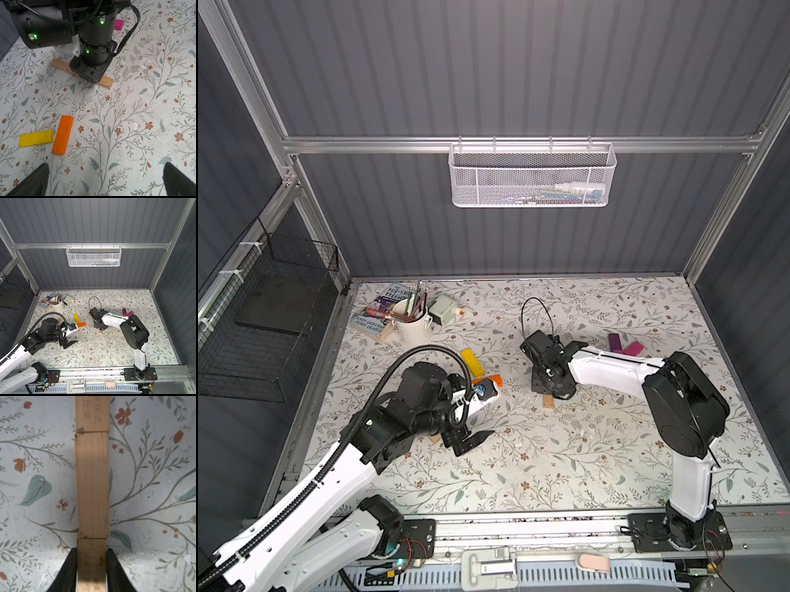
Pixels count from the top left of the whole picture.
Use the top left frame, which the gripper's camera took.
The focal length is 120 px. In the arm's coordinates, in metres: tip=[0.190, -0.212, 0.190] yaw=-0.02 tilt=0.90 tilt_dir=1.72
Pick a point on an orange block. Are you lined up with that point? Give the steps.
Orange block: pixel (63, 134)
Where the gripper would land, going straight down: (122, 161)
Offset right in the image ≈ -0.140 m
Offset up in the image ≈ 0.055 m
Image right, in the arm's axes = (cos(yaw), sin(yaw)) = (cos(-0.02), sin(-0.02)) = (1.000, -0.020)
Image up, in the arm's axes = (-sin(yaw), cos(yaw)) = (0.020, 1.000)
Move = offset right × image right + offset up × image up = -0.140 × (1.000, -0.020) + 0.055 × (0.020, 1.000) = (-0.139, 0.058) m
Target = tip + move = (0.190, -0.212) + (-0.139, 0.058) = (0.051, -0.154) m
Length of the move = √((-0.139)² + 0.058²) = 0.151 m
Lined up (within 0.02 m)? 0.151 ≥ 0.02, so no
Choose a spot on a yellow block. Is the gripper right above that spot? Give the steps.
Yellow block: pixel (36, 139)
Where the gripper would land, going straight down: (122, 161)
Offset right in the image ≈ -0.213 m
Offset up in the image ≈ 0.048 m
Image right, in the arm's axes = (cos(yaw), sin(yaw)) = (cos(-0.02), sin(-0.02)) = (1.000, -0.020)
Image up, in the arm's axes = (-sin(yaw), cos(yaw)) = (0.020, 1.000)
Move = offset right × image right + offset up × image up = -0.213 × (1.000, -0.020) + 0.048 × (0.020, 1.000) = (-0.212, 0.052) m
Target = tip + move = (0.190, -0.212) + (-0.212, 0.052) = (-0.022, -0.160) m
Length of the move = √((-0.212)² + 0.052²) = 0.218 m
Lined up (within 0.02 m)? 0.218 ≥ 0.02, so no
